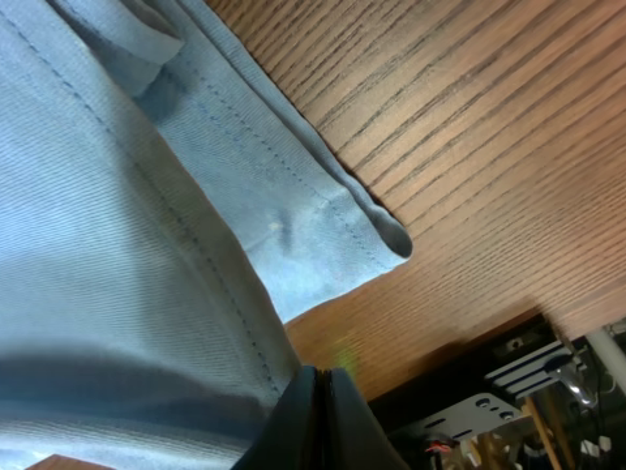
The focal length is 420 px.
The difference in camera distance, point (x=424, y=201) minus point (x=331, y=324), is -6 centimeters.
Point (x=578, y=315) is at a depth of 26 centimeters.
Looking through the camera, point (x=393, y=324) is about 24 centimeters away.
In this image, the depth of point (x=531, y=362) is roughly 26 centimeters.
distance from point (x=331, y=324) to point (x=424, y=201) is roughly 9 centimeters
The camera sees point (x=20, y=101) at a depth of 12 centimeters.
